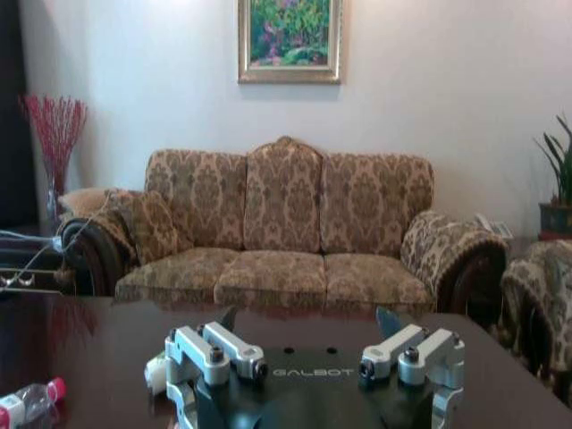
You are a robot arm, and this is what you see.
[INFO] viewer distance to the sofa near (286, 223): 1.95 m.
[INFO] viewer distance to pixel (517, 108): 2.11 m.
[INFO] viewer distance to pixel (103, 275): 1.51 m.
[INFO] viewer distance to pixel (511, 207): 2.17 m.
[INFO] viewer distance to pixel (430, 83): 2.15 m.
